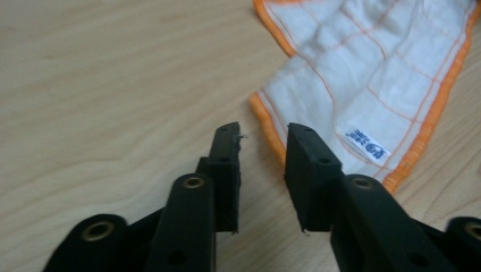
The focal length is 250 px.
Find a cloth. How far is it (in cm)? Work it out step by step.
Position in the image: (361, 84)
Endpoints: (262, 88), (447, 97)
Size in pixels = sqrt((447 - 262)^2 + (97 - 88)^2) = 185 px
Real size ≈ 12.5 cm
Distance from the camera = focal length * real size / size in pixels = 250 * 12.5 / 185 = 16.9 cm
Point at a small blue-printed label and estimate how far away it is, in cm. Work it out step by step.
Position in the image: (363, 143)
Endpoints: (348, 132), (385, 159)
Size in pixels = sqrt((385 - 348)^2 + (159 - 132)^2) = 46 px
Real size ≈ 2.6 cm
Distance from the camera = focal length * real size / size in pixels = 250 * 2.6 / 46 = 14.1 cm
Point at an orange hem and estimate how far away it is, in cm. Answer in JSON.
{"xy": [393, 179], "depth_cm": 13.4}
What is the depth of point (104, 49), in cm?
18.8
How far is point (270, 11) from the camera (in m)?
0.212
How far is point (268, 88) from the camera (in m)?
0.160
